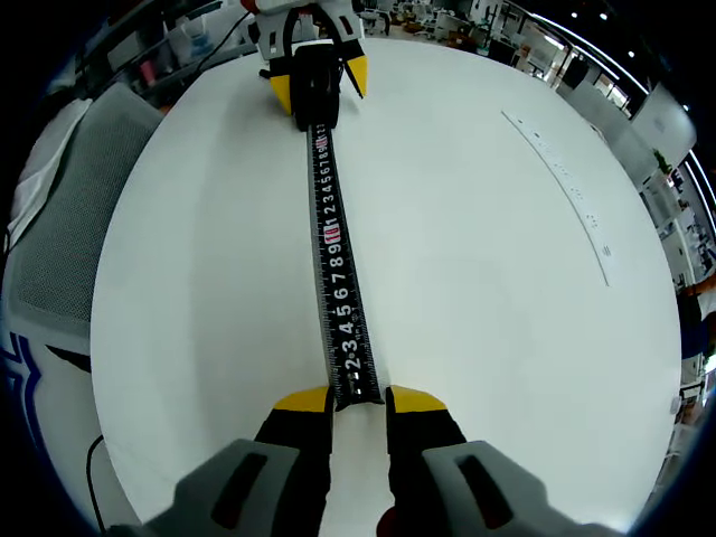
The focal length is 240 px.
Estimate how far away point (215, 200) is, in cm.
17.0
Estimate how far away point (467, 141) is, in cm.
21.2
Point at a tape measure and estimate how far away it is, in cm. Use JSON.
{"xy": [347, 341], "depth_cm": 12.5}
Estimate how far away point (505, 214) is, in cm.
17.8
